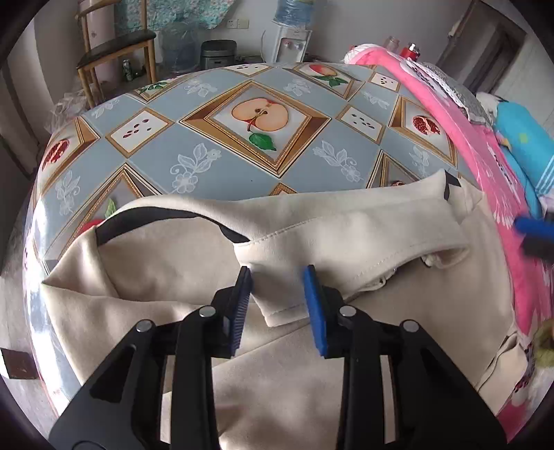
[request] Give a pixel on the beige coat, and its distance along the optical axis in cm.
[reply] (166, 277), 12.0 cm
